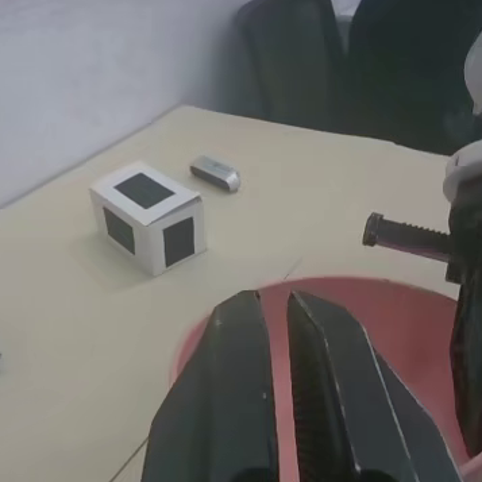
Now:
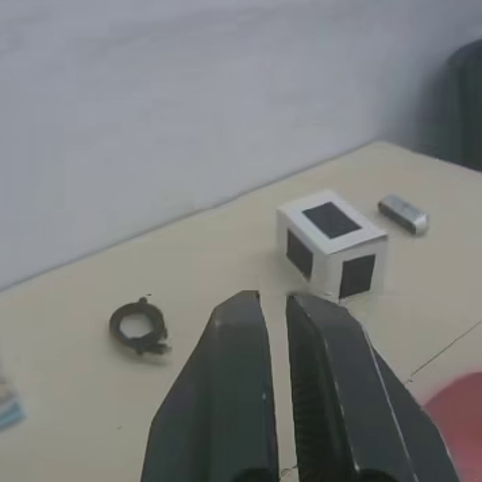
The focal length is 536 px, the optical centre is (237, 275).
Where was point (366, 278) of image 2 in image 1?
[189, 243]
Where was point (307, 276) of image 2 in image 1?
[132, 251]
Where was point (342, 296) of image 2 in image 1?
[168, 263]
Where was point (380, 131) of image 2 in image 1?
[182, 95]
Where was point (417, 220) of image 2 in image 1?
[229, 178]
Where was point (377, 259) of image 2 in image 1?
[195, 222]
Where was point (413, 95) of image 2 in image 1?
[206, 57]
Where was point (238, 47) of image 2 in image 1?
[12, 22]
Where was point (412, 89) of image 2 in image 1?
[203, 51]
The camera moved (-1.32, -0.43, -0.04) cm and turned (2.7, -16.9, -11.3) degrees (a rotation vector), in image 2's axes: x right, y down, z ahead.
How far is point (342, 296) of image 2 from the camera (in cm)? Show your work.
Same point in image 1: (168, 263)
Lens distortion: small
Without the rotation = (168, 263) rotated by (-2.7, 16.9, 11.3) degrees = (328, 291)
Parallax in x = 328 − 342 = -14 px
Pixels from centre = 328 − 237 = 91 px
Depth = (focal length × move right − pixels from centre × move ahead) ÷ parallax = (536 × (-1.32) − 91 × (-0.04)) ÷ (-14) = (-707.52 − (-3.64)) ÷ (-14) = -703.88 ÷ (-14) = 50.3 cm
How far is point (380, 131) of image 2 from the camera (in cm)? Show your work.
Same point in image 1: (182, 95)
Lens distortion: small
Without the rotation = (182, 95) rotated by (-2.7, 16.9, 11.3) degrees = (375, 127)
Parallax in x = 375 − 380 = -5 px, too small to triangulate
Depth by eye ≈ 86.5 cm
